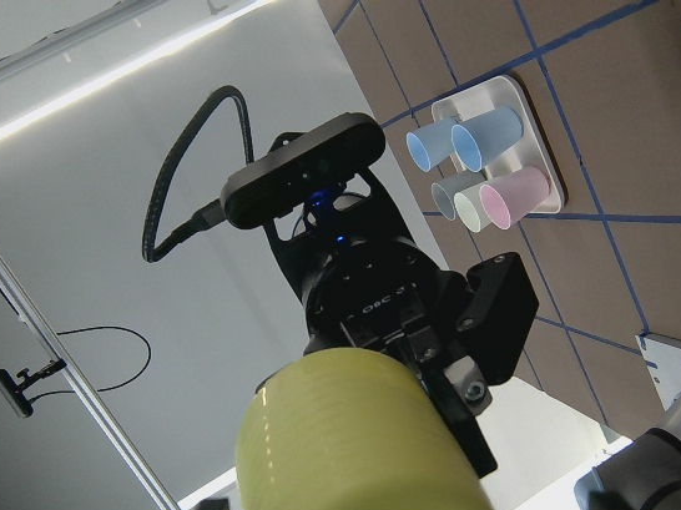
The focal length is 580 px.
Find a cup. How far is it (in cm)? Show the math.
Pixel: (480, 137)
Edge pixels: (458, 155), (514, 111)
Apparent size = √((514 − 458)² + (155 − 111)²) = 71 px
Physical size ≈ 10.1 cm
Depth = focal length × physical size / apparent size = 580 × 10.1 / 71 = 82.5 cm
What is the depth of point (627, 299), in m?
0.854
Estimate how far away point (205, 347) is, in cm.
195.9
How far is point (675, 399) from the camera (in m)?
0.856
